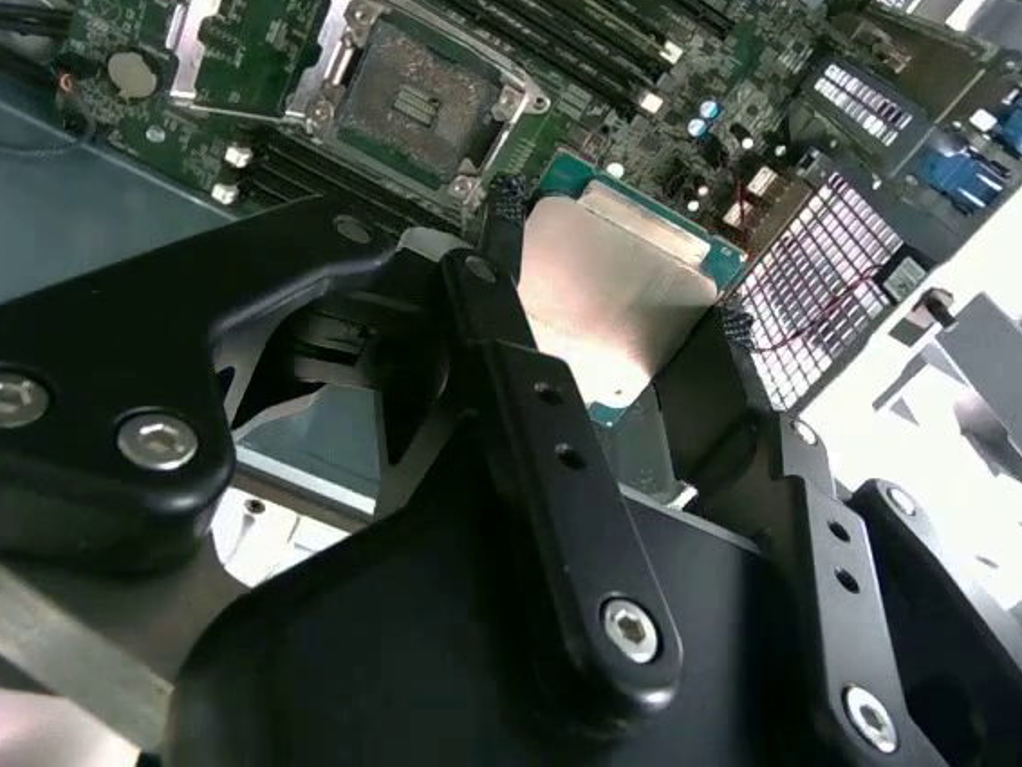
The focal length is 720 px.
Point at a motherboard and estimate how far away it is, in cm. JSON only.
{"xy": [396, 55], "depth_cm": 30.8}
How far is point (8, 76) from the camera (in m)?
0.330
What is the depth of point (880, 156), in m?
0.236
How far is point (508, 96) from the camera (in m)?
0.314
